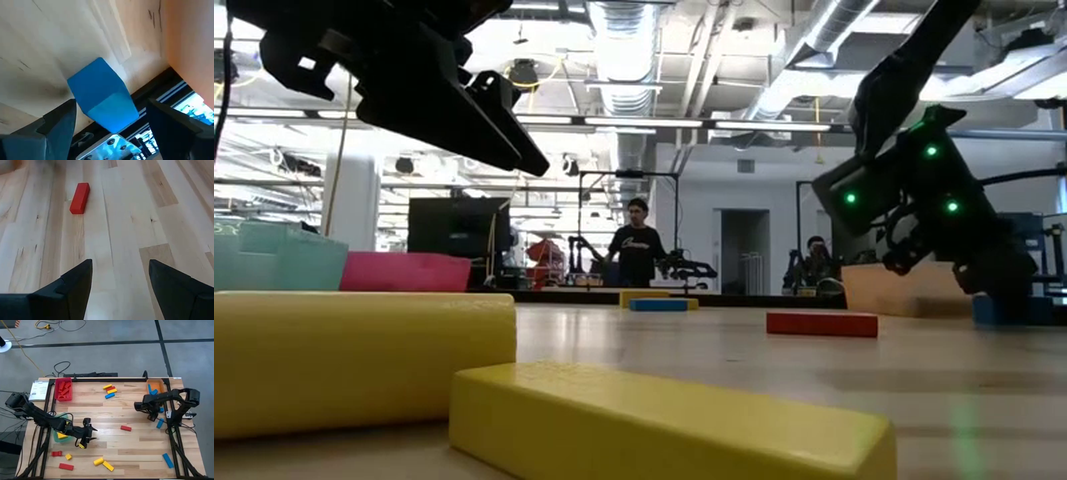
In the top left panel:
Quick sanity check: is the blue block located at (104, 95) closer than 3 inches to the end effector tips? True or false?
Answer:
true
